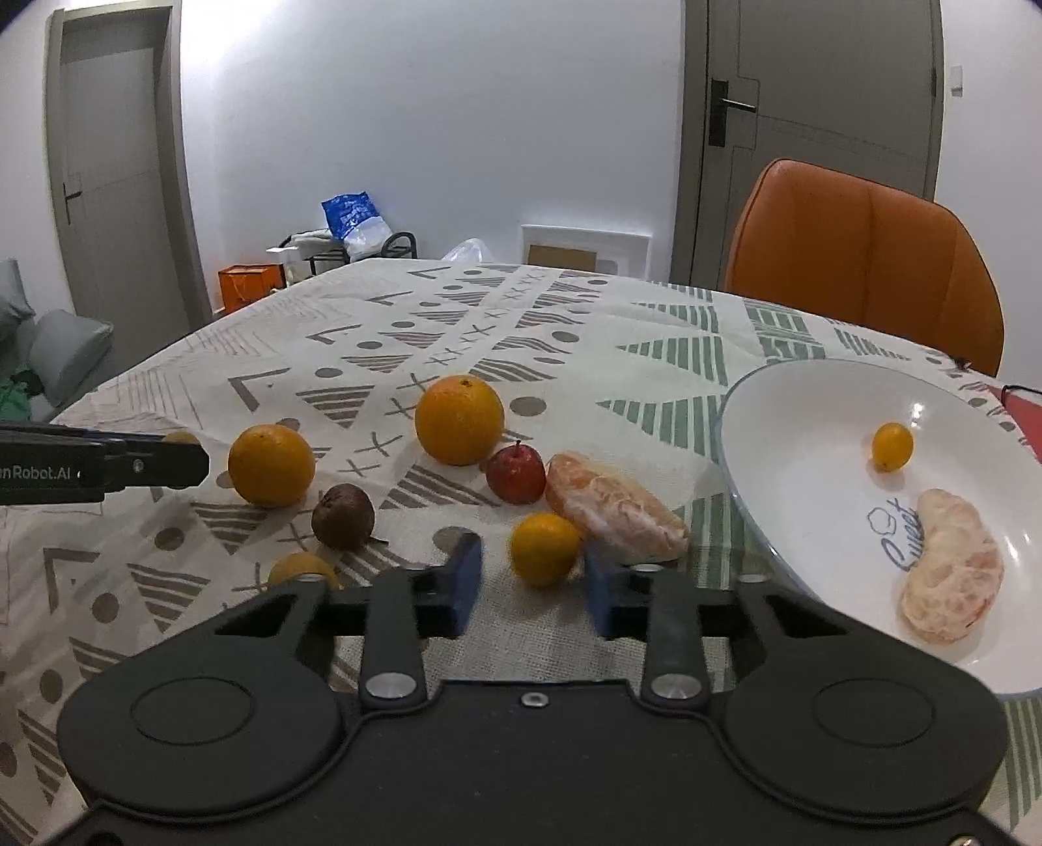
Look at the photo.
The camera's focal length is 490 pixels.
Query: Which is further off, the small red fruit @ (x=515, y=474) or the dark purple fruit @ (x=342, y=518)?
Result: I think the small red fruit.
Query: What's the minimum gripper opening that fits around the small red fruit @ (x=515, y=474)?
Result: 2.4cm, roughly.
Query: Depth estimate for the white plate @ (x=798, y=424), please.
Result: 21.4cm, roughly.
